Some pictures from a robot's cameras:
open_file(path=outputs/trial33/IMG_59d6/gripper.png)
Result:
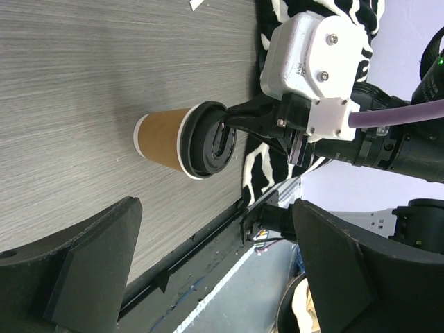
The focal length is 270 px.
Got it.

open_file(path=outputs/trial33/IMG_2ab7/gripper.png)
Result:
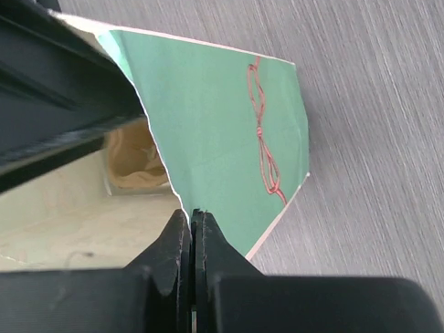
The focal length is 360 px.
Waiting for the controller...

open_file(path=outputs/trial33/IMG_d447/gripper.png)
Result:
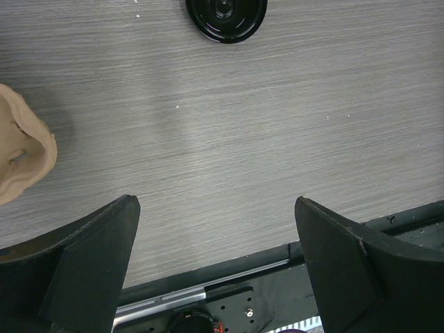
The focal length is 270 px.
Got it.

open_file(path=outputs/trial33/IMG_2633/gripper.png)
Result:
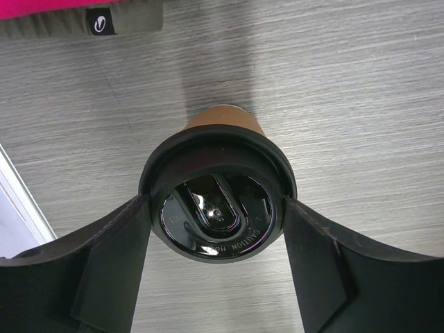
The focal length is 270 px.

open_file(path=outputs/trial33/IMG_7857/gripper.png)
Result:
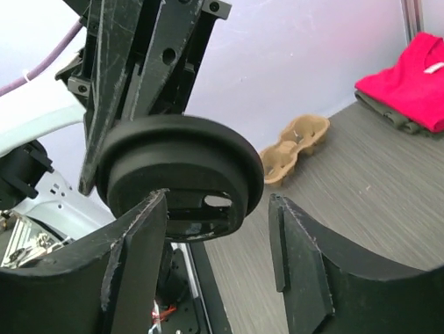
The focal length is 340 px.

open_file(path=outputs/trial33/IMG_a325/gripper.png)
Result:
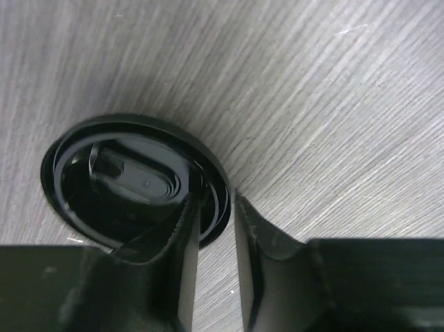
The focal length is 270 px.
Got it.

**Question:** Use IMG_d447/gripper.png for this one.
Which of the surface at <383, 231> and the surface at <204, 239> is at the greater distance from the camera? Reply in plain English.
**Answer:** Farther: the surface at <383, 231>

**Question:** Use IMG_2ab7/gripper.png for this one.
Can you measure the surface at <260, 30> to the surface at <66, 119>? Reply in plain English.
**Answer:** approx 0.327m

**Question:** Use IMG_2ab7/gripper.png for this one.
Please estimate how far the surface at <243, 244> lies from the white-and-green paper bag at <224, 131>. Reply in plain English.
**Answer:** I get 0.056m.

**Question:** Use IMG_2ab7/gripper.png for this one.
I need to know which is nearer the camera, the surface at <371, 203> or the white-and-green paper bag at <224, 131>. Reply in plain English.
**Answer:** The white-and-green paper bag at <224, 131> sits closer.

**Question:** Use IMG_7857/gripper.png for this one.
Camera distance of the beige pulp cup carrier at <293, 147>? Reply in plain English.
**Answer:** The camera is 0.731m from the beige pulp cup carrier at <293, 147>.

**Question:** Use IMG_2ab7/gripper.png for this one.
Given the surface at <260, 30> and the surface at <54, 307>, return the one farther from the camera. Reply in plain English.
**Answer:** Probably the surface at <260, 30>.

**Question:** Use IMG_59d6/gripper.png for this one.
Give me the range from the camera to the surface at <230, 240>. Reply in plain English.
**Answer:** I'd say 0.590m.

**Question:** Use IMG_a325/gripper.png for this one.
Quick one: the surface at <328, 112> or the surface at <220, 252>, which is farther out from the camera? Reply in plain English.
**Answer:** Probably the surface at <220, 252>.

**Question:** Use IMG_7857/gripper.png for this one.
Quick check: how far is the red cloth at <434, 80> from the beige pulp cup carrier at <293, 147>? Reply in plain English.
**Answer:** Around 0.307m.

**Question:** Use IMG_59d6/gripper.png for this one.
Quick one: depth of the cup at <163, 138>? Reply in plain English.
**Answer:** It's roughly 0.303m from the lens.

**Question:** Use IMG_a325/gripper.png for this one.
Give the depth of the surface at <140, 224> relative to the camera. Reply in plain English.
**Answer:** It's 0.146m away.

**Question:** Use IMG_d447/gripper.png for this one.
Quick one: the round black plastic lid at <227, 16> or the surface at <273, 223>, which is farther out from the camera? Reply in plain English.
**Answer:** the surface at <273, 223>

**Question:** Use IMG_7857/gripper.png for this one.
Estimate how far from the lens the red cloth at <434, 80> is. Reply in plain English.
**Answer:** Maybe 0.677m.

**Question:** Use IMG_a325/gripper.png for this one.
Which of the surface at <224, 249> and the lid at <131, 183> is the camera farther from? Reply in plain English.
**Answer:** I'd go with the surface at <224, 249>.

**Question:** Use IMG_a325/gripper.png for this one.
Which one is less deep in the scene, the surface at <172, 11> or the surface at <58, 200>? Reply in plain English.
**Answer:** Pretty sure it's the surface at <172, 11>.

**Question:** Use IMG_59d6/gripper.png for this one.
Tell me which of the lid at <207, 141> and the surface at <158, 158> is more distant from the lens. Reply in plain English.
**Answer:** Looks like the surface at <158, 158>.

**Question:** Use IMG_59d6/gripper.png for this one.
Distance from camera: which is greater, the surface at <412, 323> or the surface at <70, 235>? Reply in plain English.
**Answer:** The surface at <70, 235>.

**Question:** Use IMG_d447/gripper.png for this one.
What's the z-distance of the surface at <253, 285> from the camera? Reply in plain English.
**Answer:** About 0.402m.

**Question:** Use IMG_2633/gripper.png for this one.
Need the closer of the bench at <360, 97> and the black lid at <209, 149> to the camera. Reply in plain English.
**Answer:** I'd say the black lid.

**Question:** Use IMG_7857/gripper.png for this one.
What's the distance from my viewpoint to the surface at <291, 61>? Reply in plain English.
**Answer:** It's roughly 0.792m from the lens.

